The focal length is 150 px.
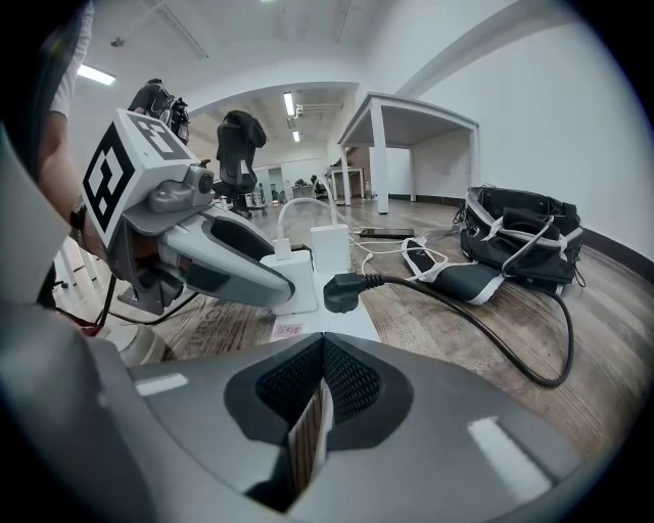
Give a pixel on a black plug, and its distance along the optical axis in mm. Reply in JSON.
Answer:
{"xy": [348, 291], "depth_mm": 139}

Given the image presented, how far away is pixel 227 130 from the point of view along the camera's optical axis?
3.554ft

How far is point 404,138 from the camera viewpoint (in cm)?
130.9

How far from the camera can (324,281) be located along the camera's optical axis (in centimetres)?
20.0

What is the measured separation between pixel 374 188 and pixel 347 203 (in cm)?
121.6

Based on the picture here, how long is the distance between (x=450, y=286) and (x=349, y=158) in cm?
492.2

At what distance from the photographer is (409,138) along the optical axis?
1.29 metres

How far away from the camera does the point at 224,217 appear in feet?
0.42

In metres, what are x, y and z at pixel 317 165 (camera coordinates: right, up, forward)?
(-0.387, 3.857, 5.900)

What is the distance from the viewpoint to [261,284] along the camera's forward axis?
10.2 centimetres

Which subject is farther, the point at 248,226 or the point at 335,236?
the point at 335,236

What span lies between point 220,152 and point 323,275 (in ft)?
5.89

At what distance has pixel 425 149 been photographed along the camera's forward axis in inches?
55.08

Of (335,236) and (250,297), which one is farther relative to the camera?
(335,236)

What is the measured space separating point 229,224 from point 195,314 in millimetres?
179

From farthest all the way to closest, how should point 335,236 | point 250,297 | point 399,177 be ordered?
point 399,177, point 335,236, point 250,297

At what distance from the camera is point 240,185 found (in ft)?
4.61

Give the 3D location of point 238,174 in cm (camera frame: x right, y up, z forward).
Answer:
(-91.9, 87.3, 136.4)
